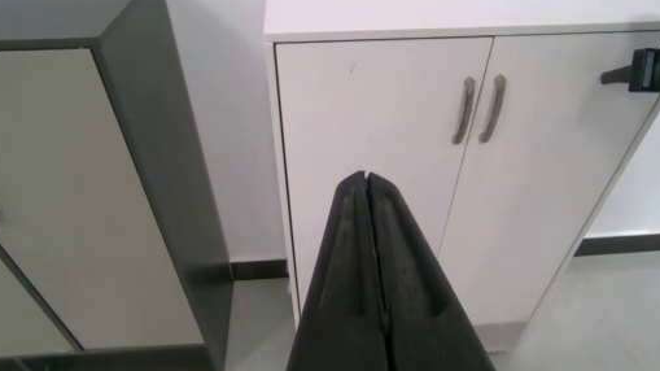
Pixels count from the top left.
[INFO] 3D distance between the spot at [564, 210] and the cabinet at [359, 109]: 395mm
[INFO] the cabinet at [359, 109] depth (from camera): 536mm
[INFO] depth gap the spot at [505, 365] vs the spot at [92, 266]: 302mm
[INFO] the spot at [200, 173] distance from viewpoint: 867mm
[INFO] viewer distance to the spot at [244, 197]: 995mm
